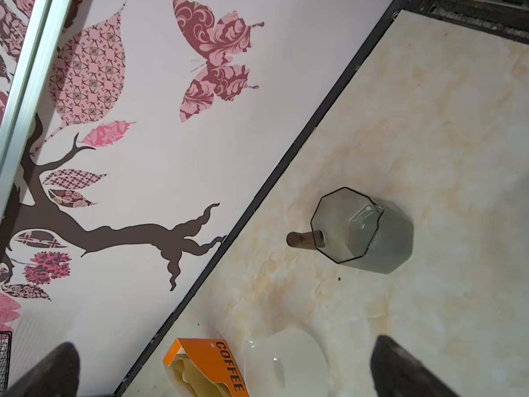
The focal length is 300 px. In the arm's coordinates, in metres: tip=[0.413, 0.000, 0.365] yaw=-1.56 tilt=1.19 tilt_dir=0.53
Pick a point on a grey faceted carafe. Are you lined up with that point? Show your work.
Grey faceted carafe: at (379, 232)
Going straight down, the gripper lands at: (503, 345)
Error right in the image ≈ -0.050 m
Error up in the image ≈ 0.103 m
Image right, in the arm's axes = (cos(yaw), sin(yaw)) = (cos(-1.56), sin(-1.56)) = (0.011, -1.000)
Image up, in the arm's axes = (-sin(yaw), cos(yaw)) = (1.000, 0.011)
Move = error right × image right + error up × image up = -0.050 × (0.011, -1.000) + 0.103 × (1.000, 0.011) = (0.102, 0.051) m
New position = tip + move = (0.413, 0.000) + (0.102, 0.051) = (0.515, 0.051) m
Length of the move = √(0.102² + 0.051²) = 0.114 m
Lined up (within 0.02 m)? 0.114 ≥ 0.02, so no
